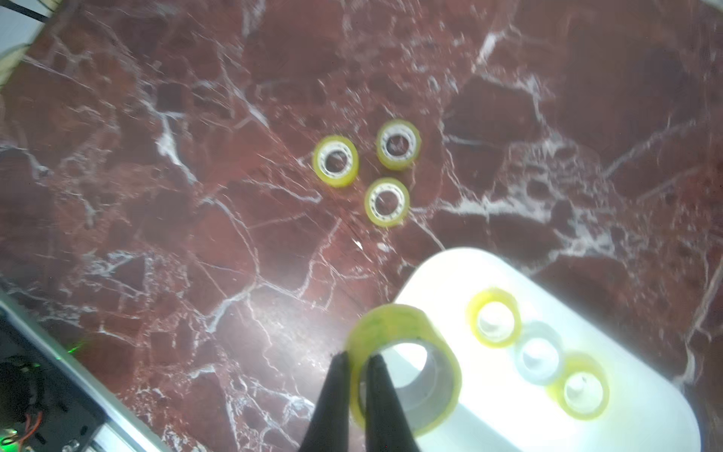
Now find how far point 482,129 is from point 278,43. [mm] 247
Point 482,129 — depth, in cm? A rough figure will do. 27
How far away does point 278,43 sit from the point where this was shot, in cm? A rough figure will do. 29
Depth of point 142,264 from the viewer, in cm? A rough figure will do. 29
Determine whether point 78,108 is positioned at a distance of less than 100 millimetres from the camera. Nope.
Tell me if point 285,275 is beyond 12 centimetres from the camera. Yep.
